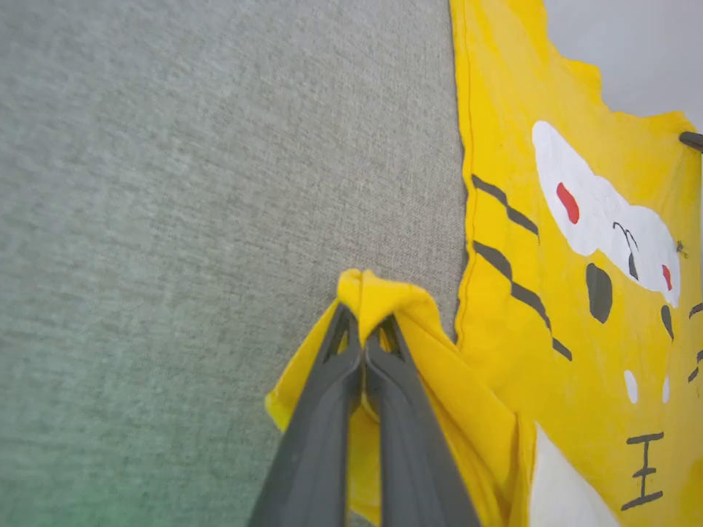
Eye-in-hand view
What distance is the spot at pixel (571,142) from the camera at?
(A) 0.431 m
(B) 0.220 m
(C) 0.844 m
B
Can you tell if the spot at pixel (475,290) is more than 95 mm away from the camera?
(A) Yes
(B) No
A
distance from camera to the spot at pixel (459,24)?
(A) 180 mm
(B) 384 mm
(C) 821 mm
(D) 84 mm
A
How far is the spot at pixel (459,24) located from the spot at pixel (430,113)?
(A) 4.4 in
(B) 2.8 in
B
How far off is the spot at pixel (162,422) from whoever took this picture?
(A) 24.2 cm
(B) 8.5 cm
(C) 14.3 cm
B
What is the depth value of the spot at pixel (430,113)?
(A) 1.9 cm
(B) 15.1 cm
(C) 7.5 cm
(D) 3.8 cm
B
